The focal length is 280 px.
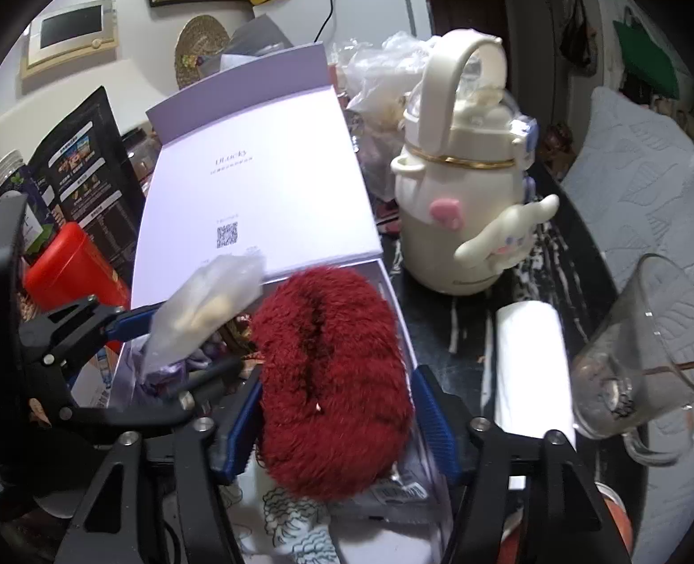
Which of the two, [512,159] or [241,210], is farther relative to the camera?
[241,210]

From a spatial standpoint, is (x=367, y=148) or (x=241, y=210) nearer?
(x=241, y=210)

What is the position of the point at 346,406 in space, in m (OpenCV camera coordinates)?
(0.000, 0.041, 0.085)

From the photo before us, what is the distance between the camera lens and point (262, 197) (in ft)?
0.676

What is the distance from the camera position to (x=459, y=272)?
18.3cm

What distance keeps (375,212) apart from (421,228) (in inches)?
5.28

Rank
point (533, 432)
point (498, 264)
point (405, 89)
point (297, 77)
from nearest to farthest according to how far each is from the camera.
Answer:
point (533, 432) → point (498, 264) → point (405, 89) → point (297, 77)

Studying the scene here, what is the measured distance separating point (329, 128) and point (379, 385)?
0.223 meters

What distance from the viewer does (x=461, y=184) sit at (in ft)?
0.466

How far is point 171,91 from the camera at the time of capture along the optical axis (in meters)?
0.377

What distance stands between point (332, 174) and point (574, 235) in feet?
0.961

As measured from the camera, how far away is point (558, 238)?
0.247 metres

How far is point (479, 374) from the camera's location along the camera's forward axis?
0.172 m

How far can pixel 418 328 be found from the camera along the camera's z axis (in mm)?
207

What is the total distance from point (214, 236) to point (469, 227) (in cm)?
18.5

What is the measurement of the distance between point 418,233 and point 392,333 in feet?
0.320

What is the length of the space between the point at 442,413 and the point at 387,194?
273mm

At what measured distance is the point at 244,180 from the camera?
215 millimetres

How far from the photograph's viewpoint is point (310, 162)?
0.212m

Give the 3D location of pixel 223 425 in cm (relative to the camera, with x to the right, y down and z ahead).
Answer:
(-3.8, 4.4, 7.0)

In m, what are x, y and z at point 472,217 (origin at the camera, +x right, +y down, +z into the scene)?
(0.074, -0.038, 0.147)

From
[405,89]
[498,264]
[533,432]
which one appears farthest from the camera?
[405,89]

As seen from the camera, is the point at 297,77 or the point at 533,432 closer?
the point at 533,432
